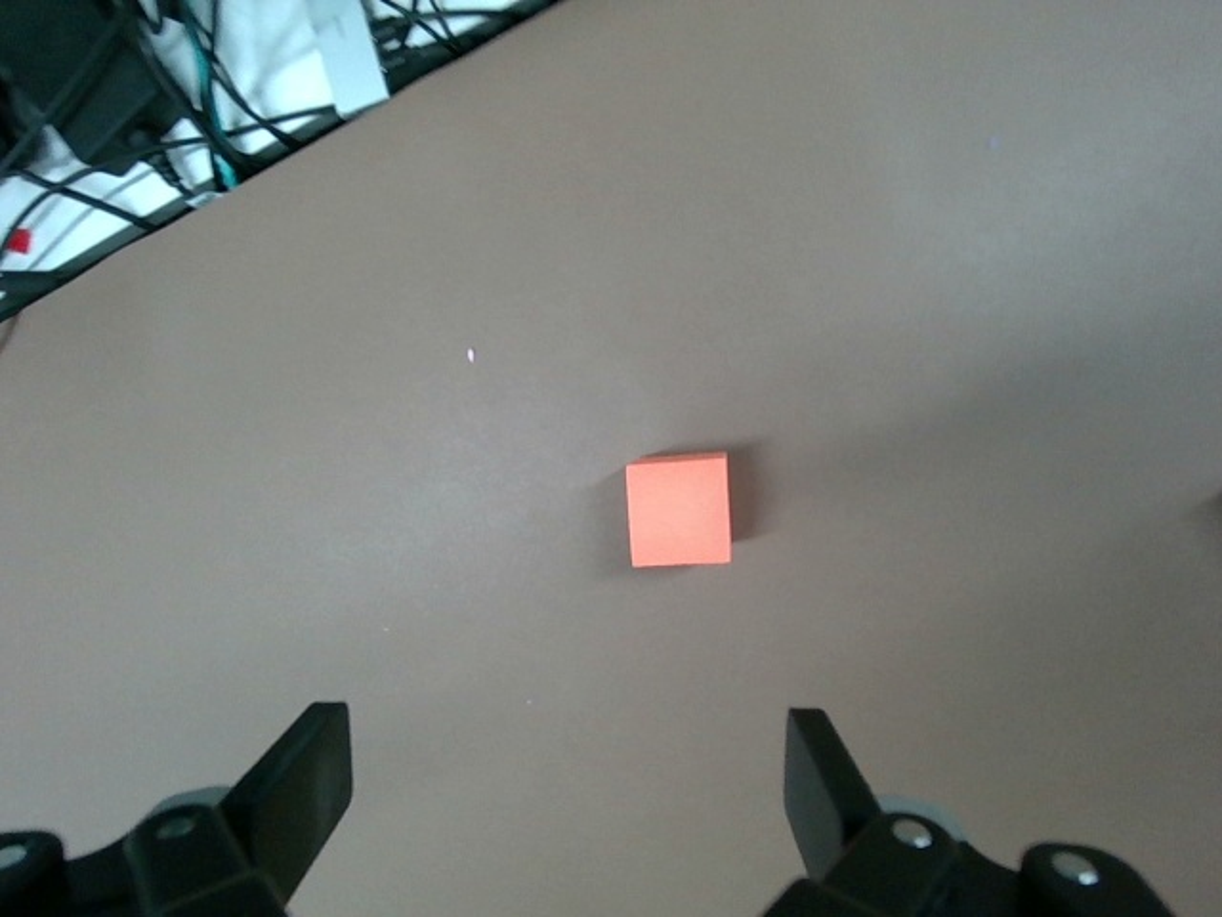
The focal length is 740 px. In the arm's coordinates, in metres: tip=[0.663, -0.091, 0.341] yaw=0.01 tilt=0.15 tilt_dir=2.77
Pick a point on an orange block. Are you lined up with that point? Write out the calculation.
Orange block: at (678, 511)
Spot straight below the gripper: (668, 554)
Gap right in the image ≈ 0.006 m
Gap up in the image ≈ 0.026 m
Image right, in the arm's axes = (cos(yaw), sin(yaw)) = (cos(0.01), sin(0.01)) = (1.000, 0.010)
Image up, in the arm's axes = (-sin(yaw), cos(yaw)) = (-0.010, 1.000)
Move = gap right · image right + gap up · image up = 0.006 · (1.000, 0.010) + 0.026 · (-0.010, 1.000) = (0.006, 0.026) m
Target = tip + move = (0.663, -0.091) + (0.006, 0.026) = (0.669, -0.065) m
Distance to move = √(0.006² + 0.026²) = 0.027 m
Lined up (within 0.02 m)? 0.027 ≥ 0.02, so no
